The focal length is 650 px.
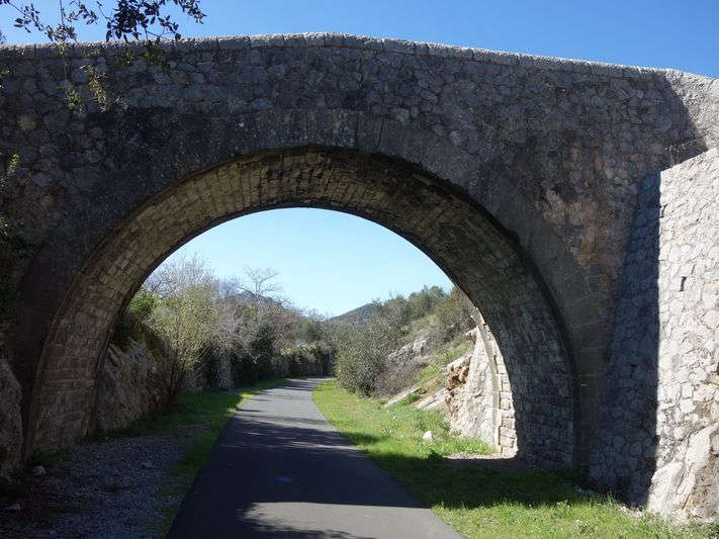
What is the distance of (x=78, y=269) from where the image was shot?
7782mm

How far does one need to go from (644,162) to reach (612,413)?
355 cm

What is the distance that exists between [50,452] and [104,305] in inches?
86.0

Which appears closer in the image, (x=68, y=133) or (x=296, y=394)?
(x=68, y=133)

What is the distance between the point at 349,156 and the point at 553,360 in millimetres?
4013

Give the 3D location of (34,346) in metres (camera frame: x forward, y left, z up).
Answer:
(7.57, 3.81, -0.90)

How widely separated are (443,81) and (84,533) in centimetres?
667

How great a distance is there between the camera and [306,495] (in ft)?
24.7

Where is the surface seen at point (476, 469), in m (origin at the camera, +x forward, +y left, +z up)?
(9.00, -1.63, -2.79)

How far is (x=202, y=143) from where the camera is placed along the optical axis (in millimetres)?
7974

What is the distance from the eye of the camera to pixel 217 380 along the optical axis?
28.5 meters

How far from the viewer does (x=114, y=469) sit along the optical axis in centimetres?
825

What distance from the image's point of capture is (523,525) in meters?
6.24

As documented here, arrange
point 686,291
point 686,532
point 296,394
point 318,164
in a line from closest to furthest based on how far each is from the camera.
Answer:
point 686,532
point 686,291
point 318,164
point 296,394

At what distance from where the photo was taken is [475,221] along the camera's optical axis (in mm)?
8993

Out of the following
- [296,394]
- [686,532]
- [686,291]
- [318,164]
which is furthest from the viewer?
[296,394]

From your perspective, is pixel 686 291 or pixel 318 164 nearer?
pixel 686 291

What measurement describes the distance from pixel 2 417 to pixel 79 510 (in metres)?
1.40

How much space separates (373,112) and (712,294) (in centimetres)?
448

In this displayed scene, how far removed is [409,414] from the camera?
1634 centimetres

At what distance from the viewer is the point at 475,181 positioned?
27.7 feet

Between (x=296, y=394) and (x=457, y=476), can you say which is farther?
(x=296, y=394)

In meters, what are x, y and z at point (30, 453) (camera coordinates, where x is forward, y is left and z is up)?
(7.77, 3.96, -2.22)
